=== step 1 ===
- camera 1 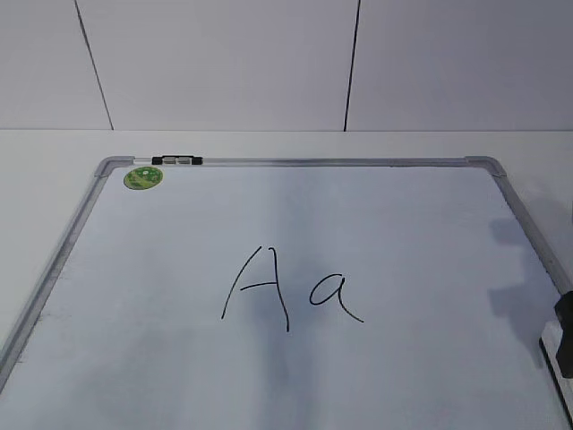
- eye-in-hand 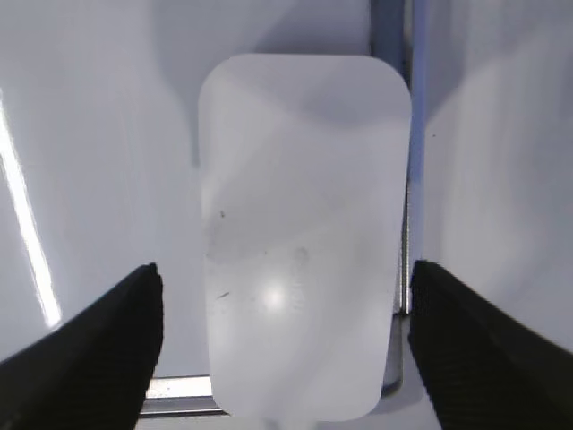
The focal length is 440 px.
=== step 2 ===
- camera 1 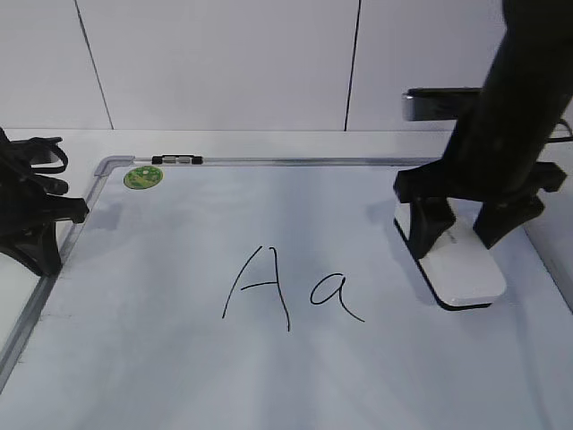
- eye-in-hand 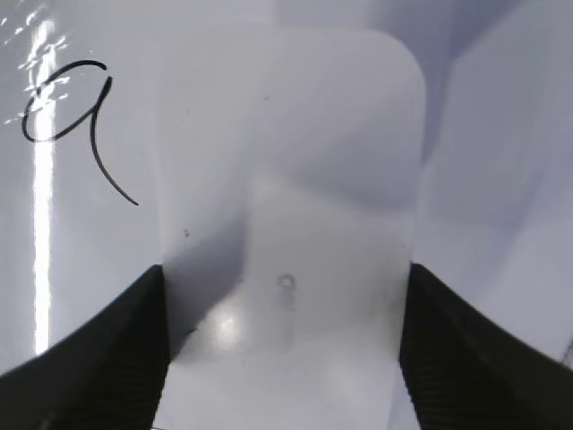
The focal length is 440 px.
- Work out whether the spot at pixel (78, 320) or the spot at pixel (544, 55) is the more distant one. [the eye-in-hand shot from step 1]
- The spot at pixel (544, 55) is farther.
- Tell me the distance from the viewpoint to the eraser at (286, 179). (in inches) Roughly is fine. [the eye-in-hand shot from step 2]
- It's roughly 4 inches from the lens.
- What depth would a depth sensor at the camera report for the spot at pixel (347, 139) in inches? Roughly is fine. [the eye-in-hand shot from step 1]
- The camera is 5 inches from the spot at pixel (347, 139).
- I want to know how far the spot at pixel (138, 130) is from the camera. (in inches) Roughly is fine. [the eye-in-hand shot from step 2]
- Around 8 inches.
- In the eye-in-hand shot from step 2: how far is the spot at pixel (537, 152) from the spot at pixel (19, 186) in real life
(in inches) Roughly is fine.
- It comes to 10 inches.
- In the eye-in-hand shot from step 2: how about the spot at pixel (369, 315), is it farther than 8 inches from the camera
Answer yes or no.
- no
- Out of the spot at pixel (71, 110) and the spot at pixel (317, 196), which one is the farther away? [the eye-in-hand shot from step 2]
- That would be the spot at pixel (71, 110).
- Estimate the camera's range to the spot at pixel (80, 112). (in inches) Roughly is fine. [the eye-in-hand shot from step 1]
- It's about 6 inches away.
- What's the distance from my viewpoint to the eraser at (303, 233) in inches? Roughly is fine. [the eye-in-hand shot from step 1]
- The camera is 6 inches from the eraser at (303, 233).
